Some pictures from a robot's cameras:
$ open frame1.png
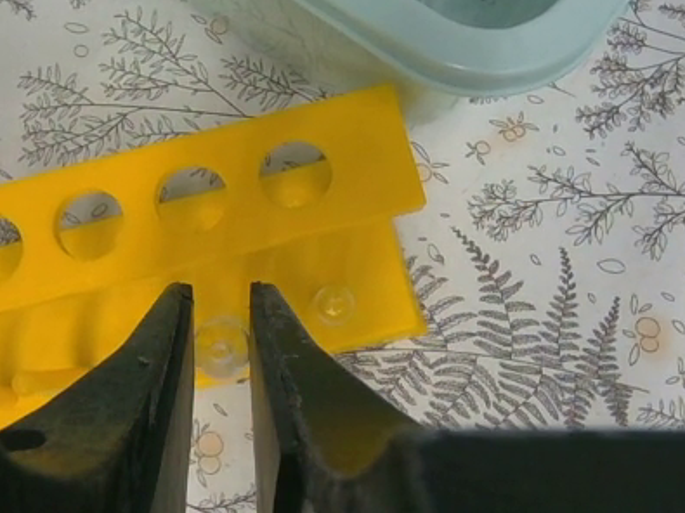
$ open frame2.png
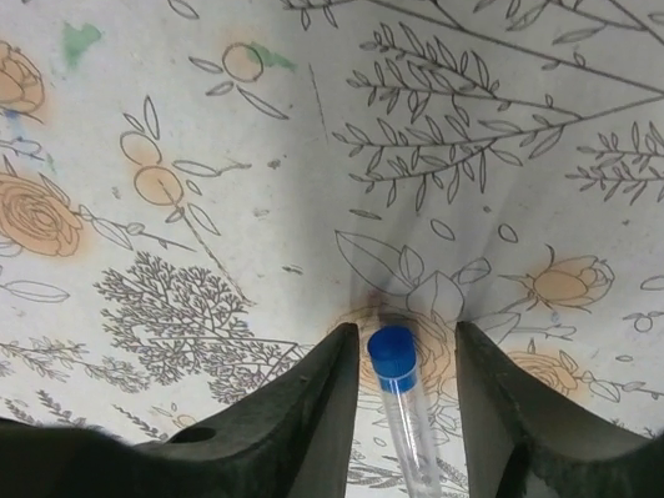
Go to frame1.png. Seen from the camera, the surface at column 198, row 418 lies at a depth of 299 millimetres.
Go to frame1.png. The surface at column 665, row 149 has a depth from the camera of 324 millimetres.
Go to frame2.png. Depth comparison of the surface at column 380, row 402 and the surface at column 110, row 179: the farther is the surface at column 380, row 402.
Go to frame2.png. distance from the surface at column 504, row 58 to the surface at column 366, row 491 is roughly 171 millimetres
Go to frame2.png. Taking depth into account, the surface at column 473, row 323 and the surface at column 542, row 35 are 74 millimetres apart.
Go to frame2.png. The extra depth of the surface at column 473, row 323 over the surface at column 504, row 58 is 39 millimetres.
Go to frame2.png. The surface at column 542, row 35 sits 97 millimetres from the camera.
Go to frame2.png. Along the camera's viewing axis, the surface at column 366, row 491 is 208 millimetres out.
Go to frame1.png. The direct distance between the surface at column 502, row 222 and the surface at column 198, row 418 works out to 145 millimetres.
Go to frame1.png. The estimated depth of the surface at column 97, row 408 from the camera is 83 millimetres.
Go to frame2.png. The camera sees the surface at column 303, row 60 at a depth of 112 millimetres.
